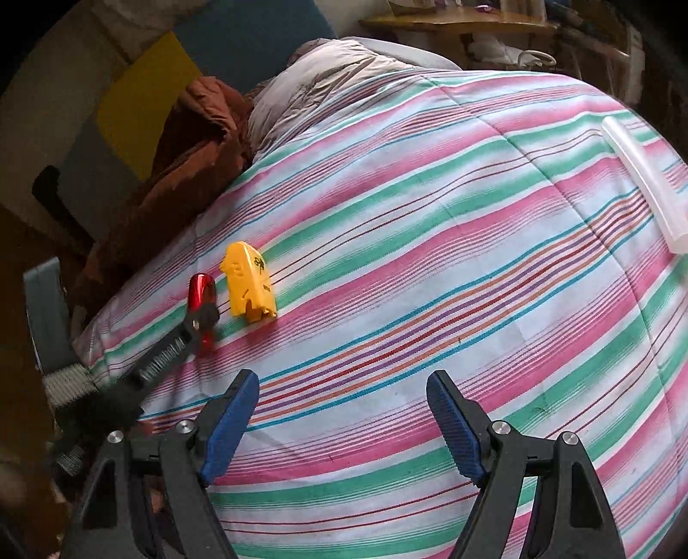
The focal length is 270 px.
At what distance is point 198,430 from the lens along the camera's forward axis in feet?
0.230

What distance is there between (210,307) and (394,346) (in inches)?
5.83

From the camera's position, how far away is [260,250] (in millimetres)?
218

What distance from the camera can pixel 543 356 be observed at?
0.113 meters

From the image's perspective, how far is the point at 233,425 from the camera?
0.276 ft

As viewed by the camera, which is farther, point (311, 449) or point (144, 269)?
point (144, 269)

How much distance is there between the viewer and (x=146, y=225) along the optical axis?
0.857ft

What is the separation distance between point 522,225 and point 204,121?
353 millimetres

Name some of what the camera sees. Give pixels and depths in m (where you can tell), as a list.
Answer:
- cylinder [199,293]: 0.203 m
- translucent white plastic tube [645,181]

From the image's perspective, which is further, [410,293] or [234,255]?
[234,255]

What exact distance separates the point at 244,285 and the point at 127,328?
24.5 centimetres

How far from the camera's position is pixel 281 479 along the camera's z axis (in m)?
0.140

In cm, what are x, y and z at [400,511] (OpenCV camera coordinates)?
(3.2, 11.6, 10.9)

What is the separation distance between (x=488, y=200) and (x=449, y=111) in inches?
5.11

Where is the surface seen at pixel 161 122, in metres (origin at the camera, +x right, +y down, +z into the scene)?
(-0.533, -0.522, 0.508)

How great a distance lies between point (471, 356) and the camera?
0.130 metres

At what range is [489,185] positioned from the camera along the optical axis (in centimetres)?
16.2

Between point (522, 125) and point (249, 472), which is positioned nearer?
point (249, 472)
